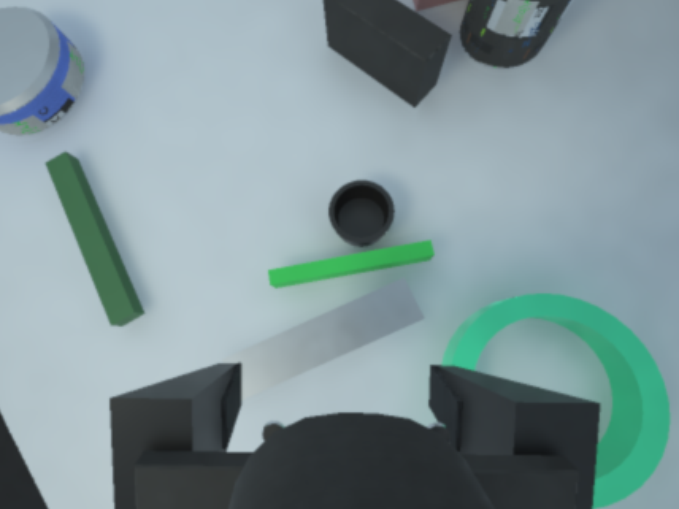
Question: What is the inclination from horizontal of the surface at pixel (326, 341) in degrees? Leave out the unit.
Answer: 0

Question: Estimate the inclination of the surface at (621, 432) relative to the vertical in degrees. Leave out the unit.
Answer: 0

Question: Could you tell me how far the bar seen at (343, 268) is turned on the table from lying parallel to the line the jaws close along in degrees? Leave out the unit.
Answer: 10

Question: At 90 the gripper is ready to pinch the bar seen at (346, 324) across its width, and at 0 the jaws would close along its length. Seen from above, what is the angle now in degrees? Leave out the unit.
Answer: 24

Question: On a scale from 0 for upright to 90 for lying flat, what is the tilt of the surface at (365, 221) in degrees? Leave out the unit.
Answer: 90

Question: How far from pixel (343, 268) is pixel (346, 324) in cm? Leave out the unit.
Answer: 3.3

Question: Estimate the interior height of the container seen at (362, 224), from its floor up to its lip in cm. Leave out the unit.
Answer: 1.8

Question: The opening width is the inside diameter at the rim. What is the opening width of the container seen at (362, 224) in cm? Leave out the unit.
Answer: 3.1

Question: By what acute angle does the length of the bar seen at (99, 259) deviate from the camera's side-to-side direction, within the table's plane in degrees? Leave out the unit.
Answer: 60

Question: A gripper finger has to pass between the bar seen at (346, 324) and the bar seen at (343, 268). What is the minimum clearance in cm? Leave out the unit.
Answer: 0.8

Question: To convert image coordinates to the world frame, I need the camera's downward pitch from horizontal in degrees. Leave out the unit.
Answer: 79

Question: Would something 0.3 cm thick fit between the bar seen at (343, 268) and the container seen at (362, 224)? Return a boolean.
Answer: true

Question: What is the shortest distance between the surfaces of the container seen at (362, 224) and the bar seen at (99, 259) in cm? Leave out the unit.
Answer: 12.9

